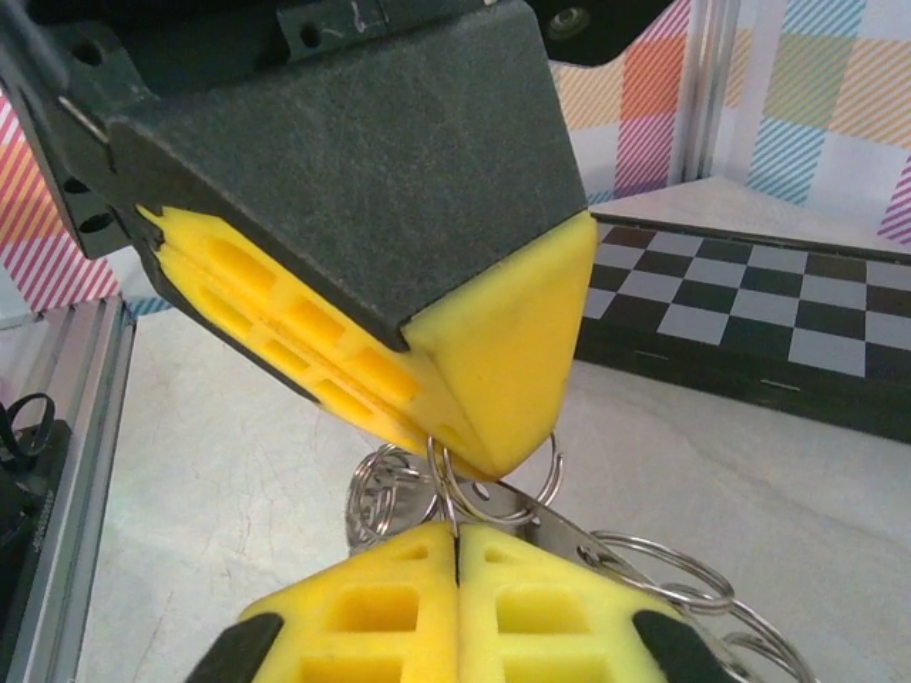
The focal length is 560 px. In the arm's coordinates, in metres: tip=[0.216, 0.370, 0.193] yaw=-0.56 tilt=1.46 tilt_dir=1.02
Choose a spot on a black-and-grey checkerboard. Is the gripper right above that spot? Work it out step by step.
Black-and-grey checkerboard: pixel (823, 312)
Spot straight below the gripper: (457, 554)
Gap right in the image ≈ 0.245 m
Gap up in the image ≈ 0.273 m
Image right, in the arm's axes = (cos(yaw), sin(yaw)) = (cos(-0.56), sin(-0.56)) = (0.847, -0.531)
Image up, in the arm's axes = (-sin(yaw), cos(yaw)) = (0.531, 0.847)
Move = gap right * image right + gap up * image up = 0.245 * (0.847, -0.531) + 0.273 * (0.531, 0.847) = (0.352, 0.101) m
Goal = tip + move = (0.216, 0.370) + (0.352, 0.101) = (0.568, 0.471) m
Distance to move = sqrt(0.352^2 + 0.101^2) = 0.366 m
Lined up (within 0.02 m)? 0.366 >= 0.02, so no
